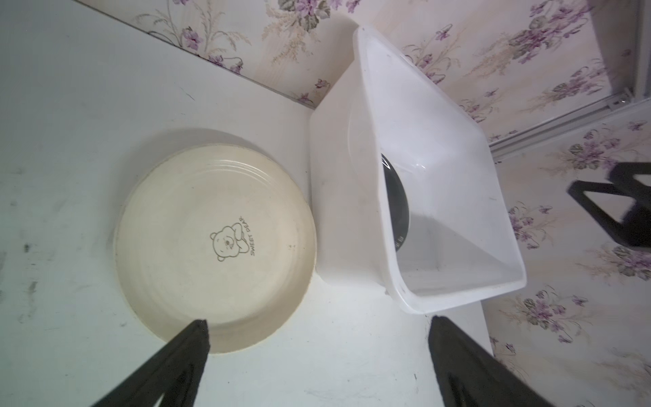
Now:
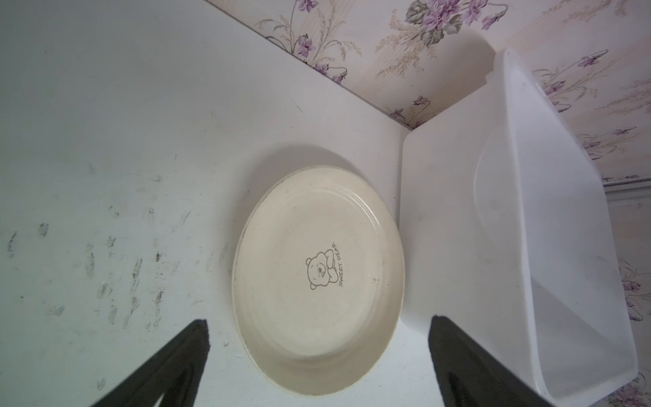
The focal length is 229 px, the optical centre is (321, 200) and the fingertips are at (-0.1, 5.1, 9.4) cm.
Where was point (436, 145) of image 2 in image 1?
[328, 117]
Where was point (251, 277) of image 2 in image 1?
[146, 256]
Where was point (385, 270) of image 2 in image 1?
[300, 236]
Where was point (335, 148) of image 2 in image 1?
[235, 131]
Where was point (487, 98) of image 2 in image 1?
[353, 68]
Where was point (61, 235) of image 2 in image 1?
out of view
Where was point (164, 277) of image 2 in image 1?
[38, 267]
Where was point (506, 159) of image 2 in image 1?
[364, 113]
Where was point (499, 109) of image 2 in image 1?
[358, 74]
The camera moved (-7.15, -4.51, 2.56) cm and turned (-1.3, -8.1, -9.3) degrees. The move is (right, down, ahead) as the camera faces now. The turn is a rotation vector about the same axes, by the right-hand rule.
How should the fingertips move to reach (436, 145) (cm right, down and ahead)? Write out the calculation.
In image 1: (328, 117)
Lens distortion: small
With the camera's turn undone = (328, 117) rotated by (1.3, 8.1, 9.3) degrees = (375, 114)
Shift in x = 375 - 436 = -61 px
Pixels from centre = 375 - 321 = 54 px
Depth = (focal length * move right - pixels from centre * move ahead) / shift = (229 * (-7.15) - 54 * 2.56) / (-61) = (-1637.35 - 138.24) / (-61) = -1775.59 / (-61) = 29.1 cm
Right of the camera ≈ 14.6 cm
Down from the camera ≈ -6.6 cm
Offset = (right, down, depth) - fingertips = (14.6, -6.6, 29.1) - (-0.1, 5.1, 9.4) = (14.7, -11.7, 19.7) cm
Is that point where the fingertips would close? no
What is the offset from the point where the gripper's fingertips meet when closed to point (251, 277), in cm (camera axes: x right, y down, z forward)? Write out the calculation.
In image 1: (146, 256)
Lens distortion: small
With the camera's turn undone = (146, 256) rotated by (1.3, 8.1, 9.3) degrees = (188, 222)
Shift in x = 188 - 251 = -63 px
Pixels from centre = 188 - 321 = -133 px
Depth = (focal length * move right - pixels from centre * move ahead) / shift = (229 * (-7.15) - (-133) * 2.56) / (-63) = (-1637.35 - (-340.48)) / (-63) = -1296.87 / (-63) = 20.6 cm
Right of the camera ≈ -6.3 cm
Down from the camera ≈ 6.4 cm
Offset = (right, down, depth) - fingertips = (-6.3, 6.4, 20.6) - (-0.1, 5.1, 9.4) = (-6.2, 1.3, 11.2) cm
Is that point where the fingertips would close? no
